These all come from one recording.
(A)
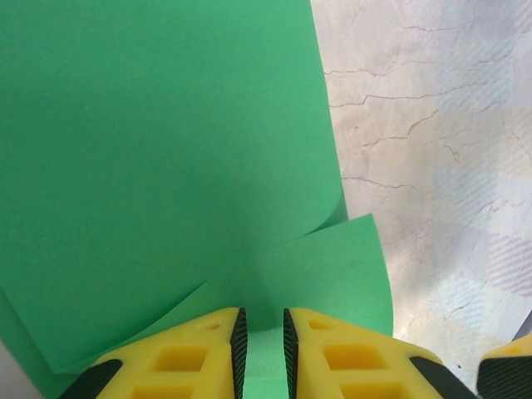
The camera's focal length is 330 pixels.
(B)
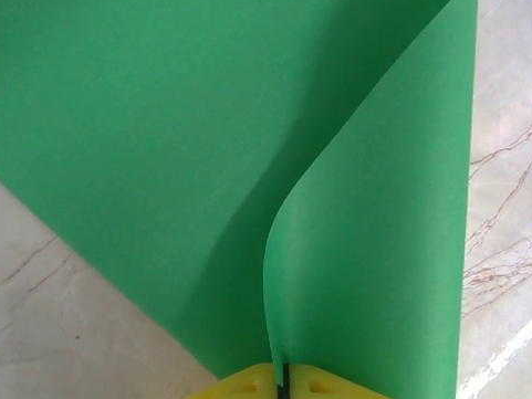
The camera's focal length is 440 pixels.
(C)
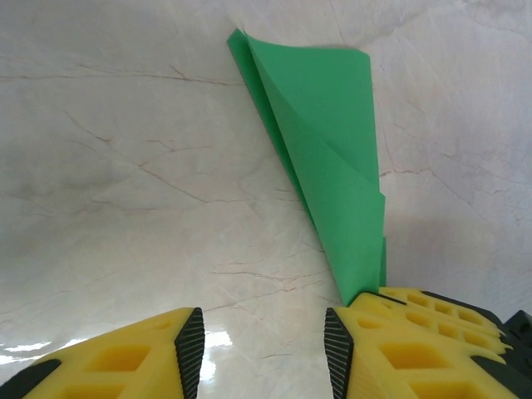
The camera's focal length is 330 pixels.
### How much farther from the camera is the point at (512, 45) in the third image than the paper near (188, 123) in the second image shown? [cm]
17.3 cm

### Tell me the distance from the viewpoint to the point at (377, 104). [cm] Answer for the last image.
18.7 cm

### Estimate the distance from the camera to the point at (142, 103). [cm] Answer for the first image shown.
6.8 cm

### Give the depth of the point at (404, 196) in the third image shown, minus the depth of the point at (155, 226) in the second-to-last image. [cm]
12.4 cm

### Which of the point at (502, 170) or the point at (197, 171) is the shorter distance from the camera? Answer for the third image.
the point at (197, 171)

